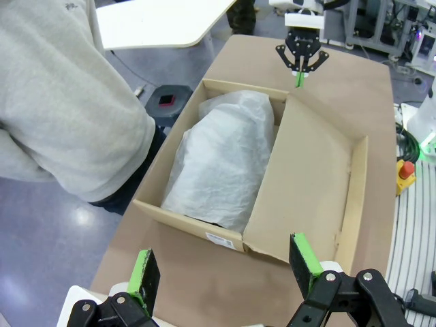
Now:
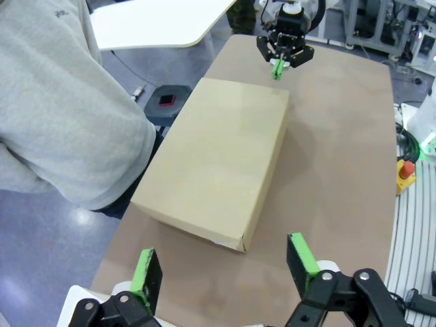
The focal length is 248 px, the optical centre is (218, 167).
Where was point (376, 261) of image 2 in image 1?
[376, 261]
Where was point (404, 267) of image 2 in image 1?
[404, 267]
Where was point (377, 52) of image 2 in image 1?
[377, 52]
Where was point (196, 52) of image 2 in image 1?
[196, 52]
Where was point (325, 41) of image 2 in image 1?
[325, 41]
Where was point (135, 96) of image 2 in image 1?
[135, 95]
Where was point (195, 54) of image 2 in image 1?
[195, 54]
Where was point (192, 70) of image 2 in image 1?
[192, 70]
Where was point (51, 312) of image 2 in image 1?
[51, 312]
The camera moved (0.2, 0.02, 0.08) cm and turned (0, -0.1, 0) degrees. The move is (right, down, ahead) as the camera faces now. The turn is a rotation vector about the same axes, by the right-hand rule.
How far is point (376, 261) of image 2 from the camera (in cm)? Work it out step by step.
Match in image 1: (376, 261)
Lens distortion: too large to triangulate
Depth ≈ 41.4 cm
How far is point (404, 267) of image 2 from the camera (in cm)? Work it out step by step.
Match in image 1: (404, 267)
Lens distortion: too large to triangulate
Depth ≈ 48.6 cm
